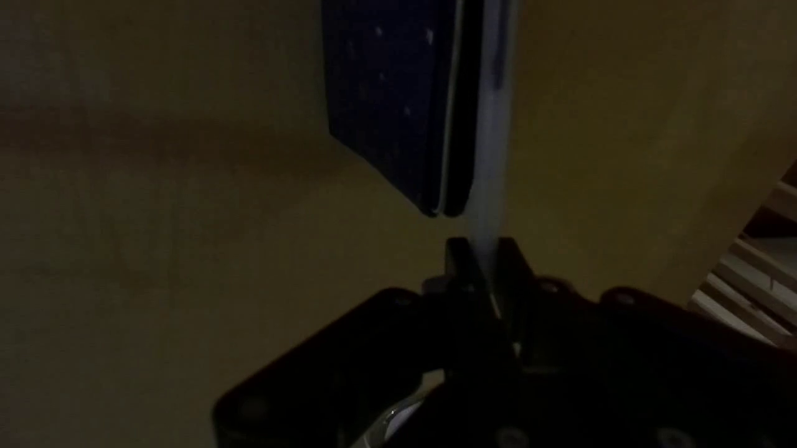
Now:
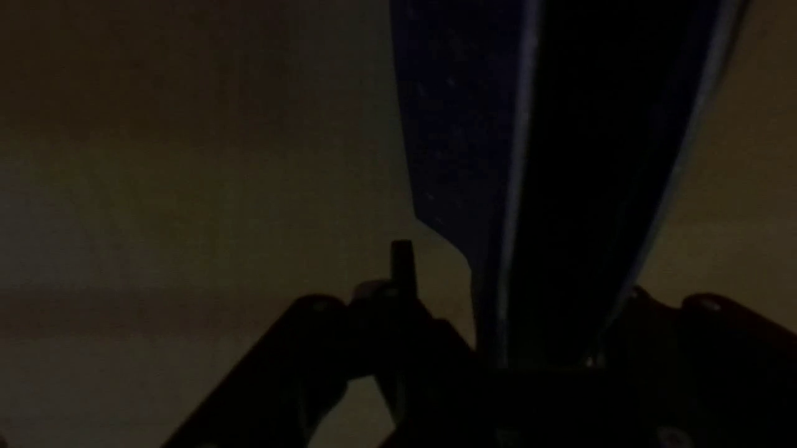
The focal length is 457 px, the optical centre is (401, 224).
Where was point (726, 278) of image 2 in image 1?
[596, 138]
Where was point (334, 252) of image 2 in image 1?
[275, 78]
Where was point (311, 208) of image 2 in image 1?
[255, 27]
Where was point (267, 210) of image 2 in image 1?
[214, 24]
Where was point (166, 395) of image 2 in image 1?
[104, 237]
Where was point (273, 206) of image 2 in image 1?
[220, 20]
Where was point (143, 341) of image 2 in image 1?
[84, 168]
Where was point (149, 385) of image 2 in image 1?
[86, 224]
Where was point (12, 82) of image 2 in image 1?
out of view
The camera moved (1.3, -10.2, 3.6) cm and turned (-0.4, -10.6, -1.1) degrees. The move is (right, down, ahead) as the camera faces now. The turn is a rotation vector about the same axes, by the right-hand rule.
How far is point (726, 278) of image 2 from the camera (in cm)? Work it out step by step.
Same point in image 1: (596, 138)
Lens distortion: small
With the camera's turn undone = (596, 138) rotated by (0.4, 10.6, 1.1) degrees = (708, 130)
Parallax in y = 130 - 278 = -148 px
Pixels from centre = 130 - 224 = -94 px
Depth = (focal length * move down - pixels from centre * move ahead) / parallax = (457 * (-10.2) - (-94) * 3.6) / (-148) = (-4661.4 - (-338.4)) / (-148) = -4323 / (-148) = 29.2 cm
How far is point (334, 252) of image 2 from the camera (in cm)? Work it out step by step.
Same point in image 1: (275, 78)
Lens distortion: small
With the camera's turn undone = (275, 78) rotated by (0.4, 10.6, 1.1) degrees = (365, 78)
Parallax in y = 78 - 252 = -174 px
Pixels from centre = 78 - 224 = -146 px
Depth = (focal length * move down - pixels from centre * move ahead) / parallax = (457 * (-10.2) - (-146) * 3.6) / (-174) = (-4661.4 - (-525.6)) / (-174) = -4135.8 / (-174) = 23.8 cm
